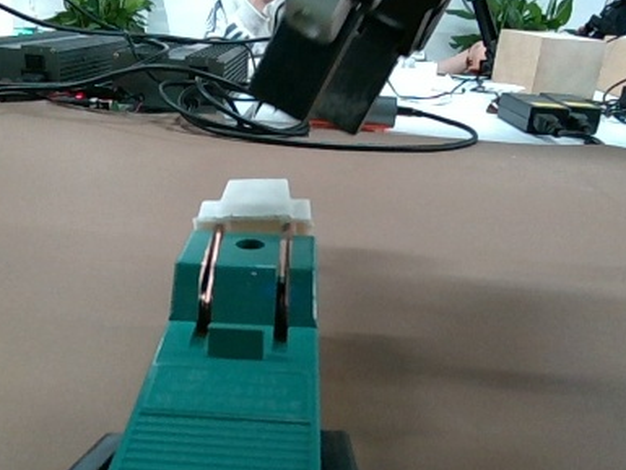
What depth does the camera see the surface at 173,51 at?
Somewhere near 75.2 cm.
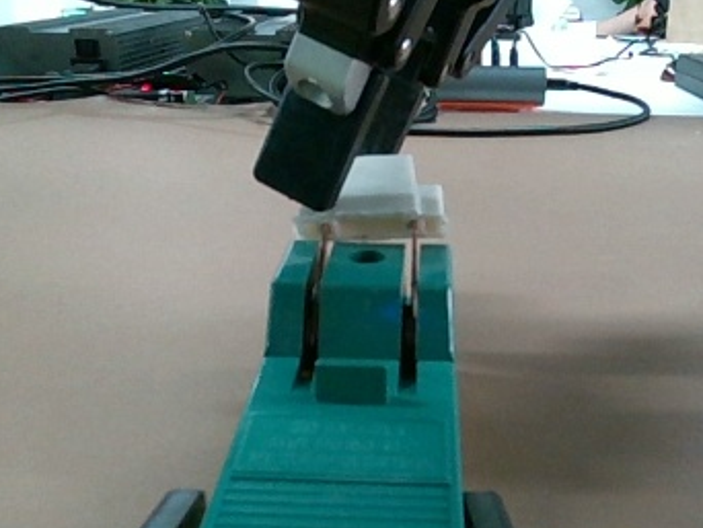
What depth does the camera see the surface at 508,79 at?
Somewhere near 66.1 cm.
